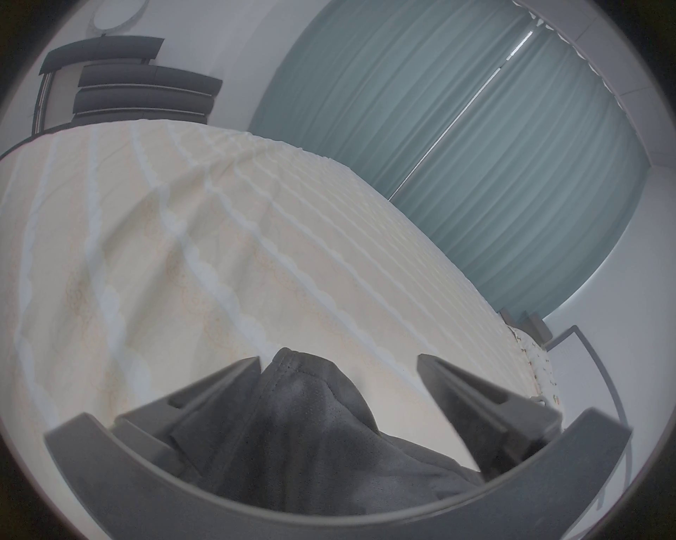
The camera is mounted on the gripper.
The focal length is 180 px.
Give an estimate of the distance between the point at (396, 255) and the point at (216, 119). (in cm) Return JSON.
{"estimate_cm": 204.9}

what depth is the point at (348, 153) at
(in cm) Return JSON.
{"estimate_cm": 127.8}

Length of the straight line joining the point at (348, 153) and the point at (308, 304)? (in cm) Return JSON.
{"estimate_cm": 146.5}

Work out whether the point at (216, 119) or the point at (308, 304) is the more distant one. Return JSON.
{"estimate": "point at (216, 119)"}

